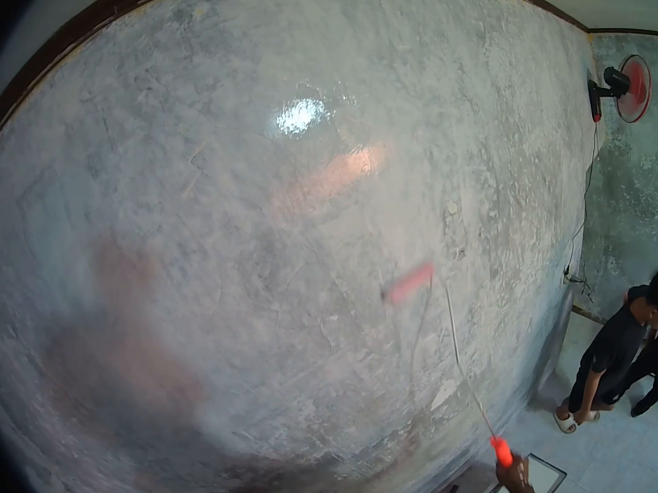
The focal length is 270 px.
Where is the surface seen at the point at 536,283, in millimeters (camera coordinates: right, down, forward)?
(759, 142, 785)

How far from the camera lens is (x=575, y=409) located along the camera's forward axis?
0.792 metres

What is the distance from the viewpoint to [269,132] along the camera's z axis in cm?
31.6

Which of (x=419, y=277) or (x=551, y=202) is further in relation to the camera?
(x=551, y=202)

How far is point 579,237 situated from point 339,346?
1376 millimetres

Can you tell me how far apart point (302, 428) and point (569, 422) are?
2171 mm

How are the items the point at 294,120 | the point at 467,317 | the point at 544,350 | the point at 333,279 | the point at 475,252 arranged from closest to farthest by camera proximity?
the point at 294,120 < the point at 333,279 < the point at 475,252 < the point at 467,317 < the point at 544,350

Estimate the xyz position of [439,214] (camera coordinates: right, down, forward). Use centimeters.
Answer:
(20.2, -6.0, 46.9)

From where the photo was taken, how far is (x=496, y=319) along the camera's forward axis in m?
0.692

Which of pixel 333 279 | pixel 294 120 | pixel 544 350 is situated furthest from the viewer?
pixel 544 350

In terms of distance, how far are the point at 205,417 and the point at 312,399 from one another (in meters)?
0.210

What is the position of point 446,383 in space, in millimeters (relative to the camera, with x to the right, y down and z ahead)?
(331, 408, 667)

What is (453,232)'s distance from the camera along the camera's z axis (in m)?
0.499

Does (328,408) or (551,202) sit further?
(551,202)

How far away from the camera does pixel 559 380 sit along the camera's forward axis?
1651 mm

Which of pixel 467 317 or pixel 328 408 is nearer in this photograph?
pixel 328 408

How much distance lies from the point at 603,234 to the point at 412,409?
2.185 meters

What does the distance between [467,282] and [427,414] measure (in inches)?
17.76

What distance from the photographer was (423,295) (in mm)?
507

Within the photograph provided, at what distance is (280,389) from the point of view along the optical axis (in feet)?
1.403

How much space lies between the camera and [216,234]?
324mm

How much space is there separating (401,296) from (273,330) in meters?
0.238

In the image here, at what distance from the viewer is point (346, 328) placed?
17.67 inches
